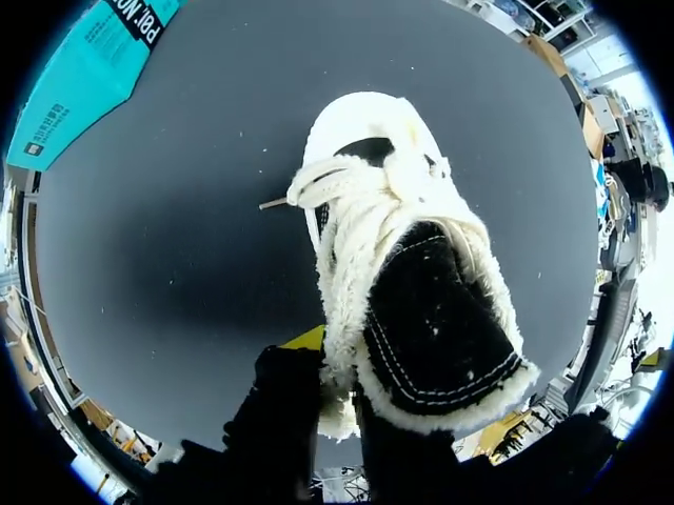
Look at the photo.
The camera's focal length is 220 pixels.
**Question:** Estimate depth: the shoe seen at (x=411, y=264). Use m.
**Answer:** 0.071 metres, roughly.

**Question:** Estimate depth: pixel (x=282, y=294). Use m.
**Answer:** 0.156 metres, roughly.

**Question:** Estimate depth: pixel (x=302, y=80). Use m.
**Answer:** 0.148 metres, roughly.

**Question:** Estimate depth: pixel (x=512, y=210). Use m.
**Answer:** 0.176 metres, roughly.

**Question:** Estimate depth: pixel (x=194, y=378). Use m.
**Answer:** 0.151 metres, roughly.

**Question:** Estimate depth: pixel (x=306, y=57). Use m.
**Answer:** 0.147 metres, roughly.

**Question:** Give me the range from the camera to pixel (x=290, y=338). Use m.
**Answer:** I'd say 0.159 metres.

